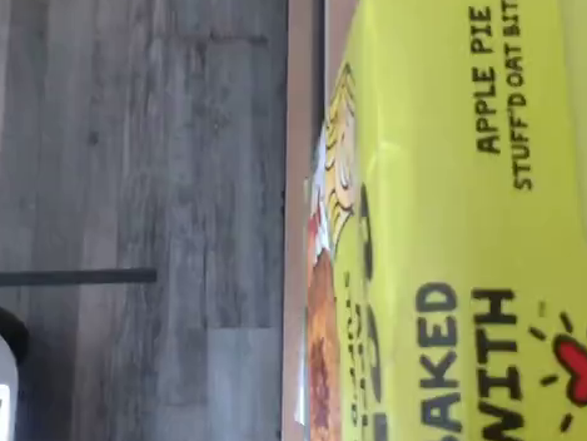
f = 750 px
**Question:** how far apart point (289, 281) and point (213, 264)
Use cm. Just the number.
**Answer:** 12.5

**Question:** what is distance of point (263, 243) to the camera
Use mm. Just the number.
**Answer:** 1033

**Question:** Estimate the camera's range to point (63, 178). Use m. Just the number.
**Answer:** 1.043

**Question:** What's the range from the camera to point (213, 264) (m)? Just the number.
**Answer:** 1.023

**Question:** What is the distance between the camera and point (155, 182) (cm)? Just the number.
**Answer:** 104.7

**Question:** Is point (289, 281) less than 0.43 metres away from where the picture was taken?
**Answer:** No

